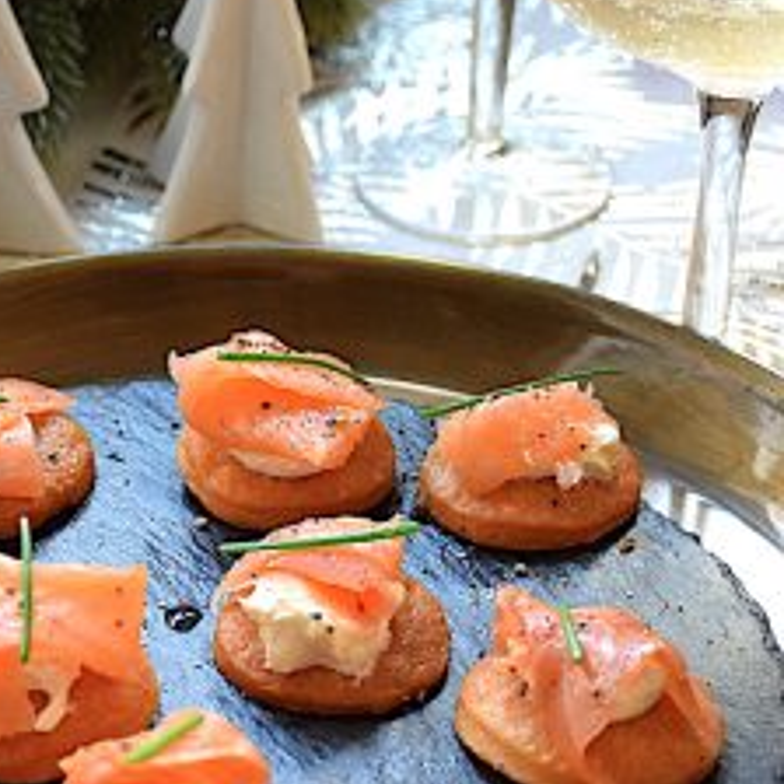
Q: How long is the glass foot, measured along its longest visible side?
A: 0.064 m.
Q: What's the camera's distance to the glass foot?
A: 0.941 m.
